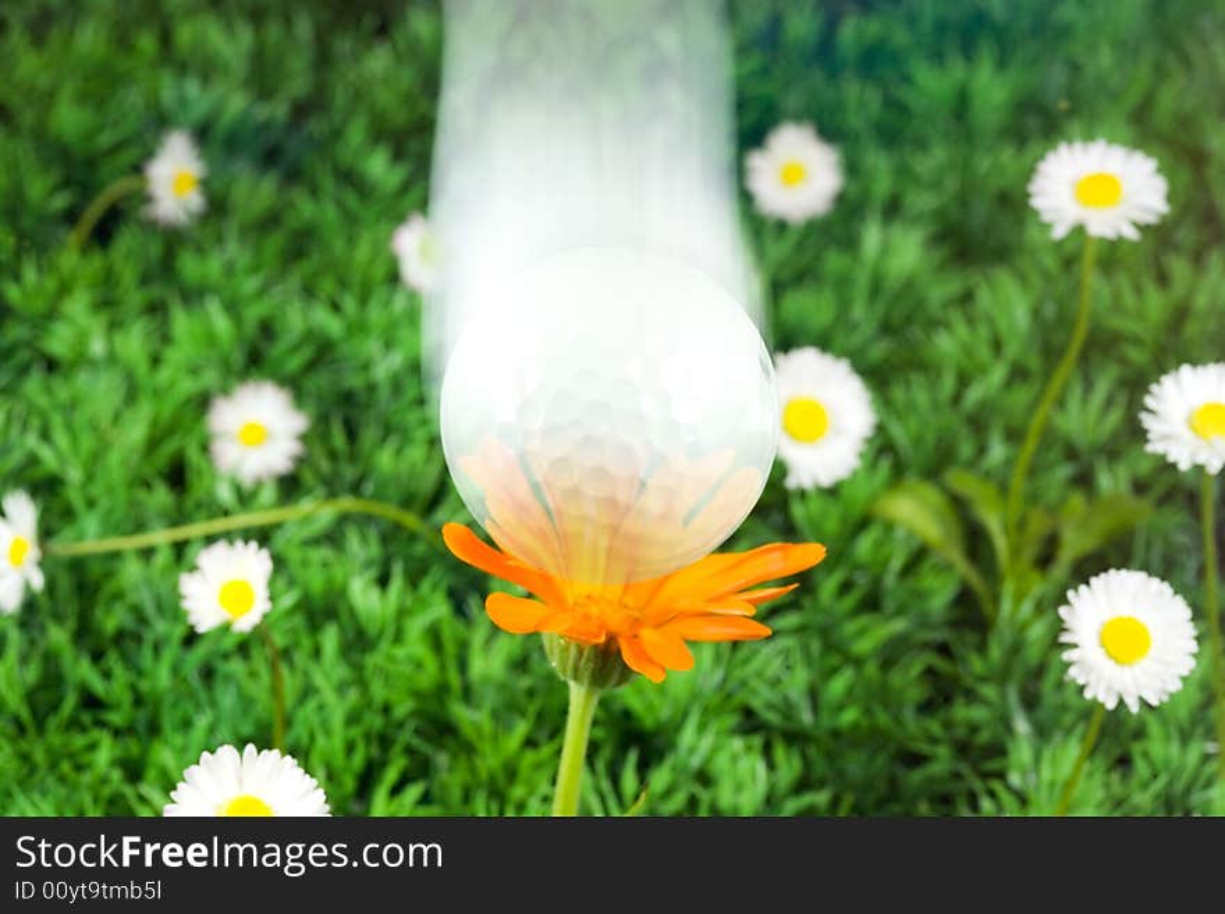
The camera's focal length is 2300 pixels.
Input: How far from the camera would you say the white golf ball located at (609, 415) is, in millimeters?
Output: From the viewpoint of this photo, the white golf ball located at (609, 415) is 278 millimeters away.
Input: How far from the camera would you say the green flower stem located at (240, 523) is, in millimeters?
Output: From the viewpoint of this photo, the green flower stem located at (240, 523) is 383 millimeters away.
Input: How far from the camera would you say the daisy located at (247, 786) is, in millimeters?
Output: From the viewpoint of this photo, the daisy located at (247, 786) is 312 millimeters away.
Input: How far from the camera would you say the orange flower petal located at (737, 572) is, in millimeters?
Output: From the viewpoint of this photo, the orange flower petal located at (737, 572) is 288 millimeters away.
Input: How far from the camera would you say the orange flower is, in millimeters?
Output: From the viewpoint of this photo, the orange flower is 284 millimeters away.
Input: How far from the camera would you say point (699, 41) is, in millimeters?
Output: From the viewpoint of this photo, point (699, 41) is 483 millimeters away.
Input: Which is farther away in this picture, point (731, 398) or point (835, 399)?
Output: Of the two, point (731, 398) and point (835, 399), the farther is point (835, 399).
